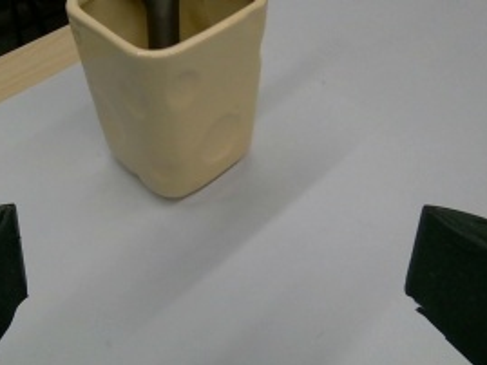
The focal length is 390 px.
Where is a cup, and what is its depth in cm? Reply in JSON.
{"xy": [180, 100], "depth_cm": 18.9}
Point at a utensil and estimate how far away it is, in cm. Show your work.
Position in the image: (163, 18)
Opposite edges: (147, 24), (178, 24)
Size in the image = 178 - 147 = 31 px
Real size ≈ 1.7 cm
Depth = focal length · real size / size in the image = 390 · 1.7 / 31 = 21.4 cm
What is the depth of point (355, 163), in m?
0.270
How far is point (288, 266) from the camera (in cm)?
22.8
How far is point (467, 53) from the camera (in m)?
0.333
